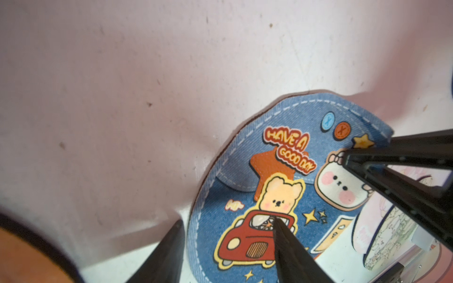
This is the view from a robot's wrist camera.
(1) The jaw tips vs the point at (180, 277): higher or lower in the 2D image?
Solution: higher
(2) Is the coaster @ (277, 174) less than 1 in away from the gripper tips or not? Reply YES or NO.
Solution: NO
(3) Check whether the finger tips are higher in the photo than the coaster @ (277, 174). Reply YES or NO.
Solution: NO
